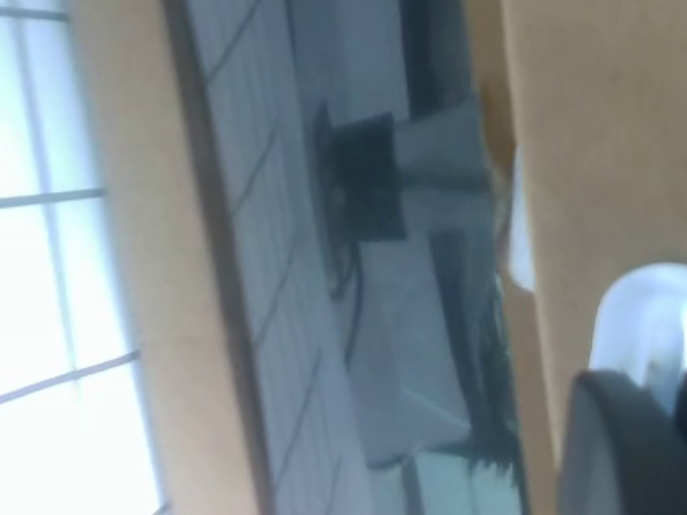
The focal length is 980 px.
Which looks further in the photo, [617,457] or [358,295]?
[358,295]

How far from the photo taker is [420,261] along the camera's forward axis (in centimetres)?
24.8

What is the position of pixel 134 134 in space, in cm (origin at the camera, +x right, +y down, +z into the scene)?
(-5.7, -3.4, 26.8)

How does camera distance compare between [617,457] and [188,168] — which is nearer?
[617,457]

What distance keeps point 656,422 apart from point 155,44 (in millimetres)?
195

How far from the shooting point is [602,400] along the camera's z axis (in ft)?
0.363

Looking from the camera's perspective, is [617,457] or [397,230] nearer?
[617,457]

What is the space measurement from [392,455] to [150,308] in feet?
0.260

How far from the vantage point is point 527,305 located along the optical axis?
0.238m

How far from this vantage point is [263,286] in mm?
264

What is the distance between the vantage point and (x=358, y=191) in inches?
9.91

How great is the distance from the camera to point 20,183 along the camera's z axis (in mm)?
253

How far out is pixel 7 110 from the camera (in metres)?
0.250

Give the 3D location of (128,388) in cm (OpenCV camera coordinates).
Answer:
(-6.3, 3.9, 28.5)

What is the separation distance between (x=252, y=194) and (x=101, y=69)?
0.181 ft

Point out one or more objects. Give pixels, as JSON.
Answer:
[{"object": "dark window", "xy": [336, 217]}]

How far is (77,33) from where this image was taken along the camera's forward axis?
269 millimetres

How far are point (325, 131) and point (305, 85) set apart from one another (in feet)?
0.042
